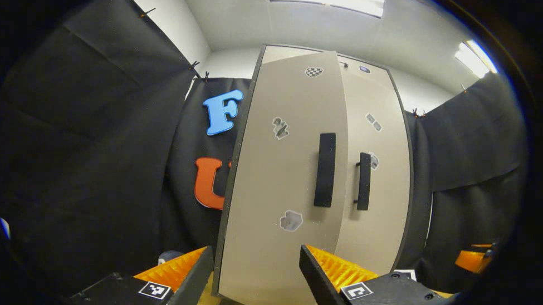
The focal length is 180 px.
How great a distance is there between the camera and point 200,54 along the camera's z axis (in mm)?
1910

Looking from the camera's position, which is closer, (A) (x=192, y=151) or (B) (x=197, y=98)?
(A) (x=192, y=151)

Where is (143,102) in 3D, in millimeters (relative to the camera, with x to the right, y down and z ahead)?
(-647, -317, 717)

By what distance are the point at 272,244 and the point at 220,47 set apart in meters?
2.778

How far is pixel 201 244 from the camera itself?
33.57 inches

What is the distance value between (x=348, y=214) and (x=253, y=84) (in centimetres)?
50.7

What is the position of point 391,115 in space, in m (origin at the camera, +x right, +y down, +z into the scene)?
(0.392, -0.148, 0.477)

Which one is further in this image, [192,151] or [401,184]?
[192,151]

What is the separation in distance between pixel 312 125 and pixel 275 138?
9.6cm

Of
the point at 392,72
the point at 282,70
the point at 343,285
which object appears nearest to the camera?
the point at 343,285

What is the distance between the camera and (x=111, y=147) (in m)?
0.534

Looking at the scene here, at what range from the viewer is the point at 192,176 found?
3.188 ft

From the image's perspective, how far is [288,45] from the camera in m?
0.598

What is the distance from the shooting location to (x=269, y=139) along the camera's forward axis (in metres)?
0.442

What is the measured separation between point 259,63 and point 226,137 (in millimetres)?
611

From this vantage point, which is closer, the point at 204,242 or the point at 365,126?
the point at 365,126

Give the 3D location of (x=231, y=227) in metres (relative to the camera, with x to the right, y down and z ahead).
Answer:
(-0.095, 0.208, 0.390)

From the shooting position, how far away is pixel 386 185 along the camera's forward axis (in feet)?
1.348

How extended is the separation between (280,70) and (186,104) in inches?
34.54

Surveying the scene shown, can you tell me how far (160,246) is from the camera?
2.428 feet

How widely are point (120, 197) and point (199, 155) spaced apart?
1.852 feet

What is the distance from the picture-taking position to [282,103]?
18.35 inches

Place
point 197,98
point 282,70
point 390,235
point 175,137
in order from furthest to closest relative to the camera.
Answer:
point 197,98 > point 175,137 > point 282,70 > point 390,235
